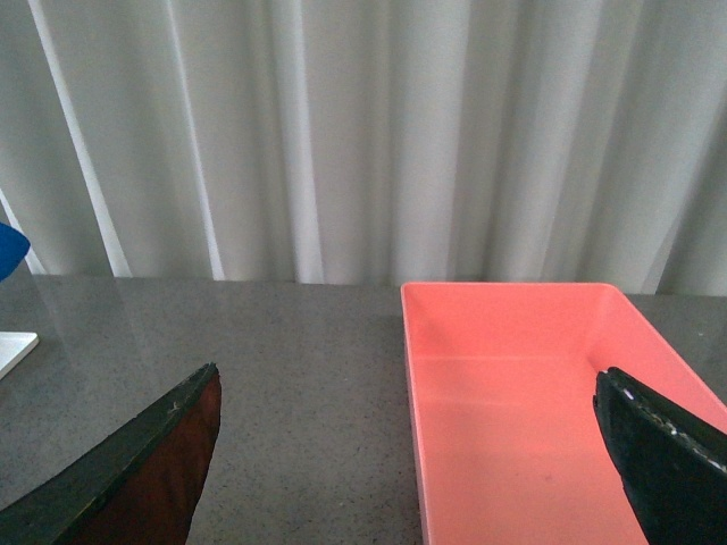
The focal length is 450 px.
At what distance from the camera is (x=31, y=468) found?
1.378 feet

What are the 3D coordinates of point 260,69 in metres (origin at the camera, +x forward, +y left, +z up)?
(0.591, 0.136, 0.274)

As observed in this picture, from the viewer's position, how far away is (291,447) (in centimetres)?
43.6

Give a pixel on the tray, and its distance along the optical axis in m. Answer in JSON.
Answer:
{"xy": [14, 351], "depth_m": 0.552}

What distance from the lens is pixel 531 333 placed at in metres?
0.529

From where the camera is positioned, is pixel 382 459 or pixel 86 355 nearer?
pixel 382 459

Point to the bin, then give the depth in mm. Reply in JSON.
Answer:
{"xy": [535, 399], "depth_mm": 484}

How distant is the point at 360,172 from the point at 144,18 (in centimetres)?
33.0

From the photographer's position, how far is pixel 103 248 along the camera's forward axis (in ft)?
2.394

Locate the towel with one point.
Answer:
[9,246]

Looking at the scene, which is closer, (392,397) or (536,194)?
(392,397)

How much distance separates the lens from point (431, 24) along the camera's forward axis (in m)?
0.520

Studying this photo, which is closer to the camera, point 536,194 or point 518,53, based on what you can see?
point 518,53

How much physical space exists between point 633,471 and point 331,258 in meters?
0.615

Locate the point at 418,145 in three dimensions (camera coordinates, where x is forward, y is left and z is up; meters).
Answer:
(0.595, -0.072, 0.174)

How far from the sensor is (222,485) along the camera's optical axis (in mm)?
401

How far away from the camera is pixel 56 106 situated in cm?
60.5

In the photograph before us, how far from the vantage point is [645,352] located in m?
0.434

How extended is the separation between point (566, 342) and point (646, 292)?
0.773 ft

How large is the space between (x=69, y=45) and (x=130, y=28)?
0.074 metres
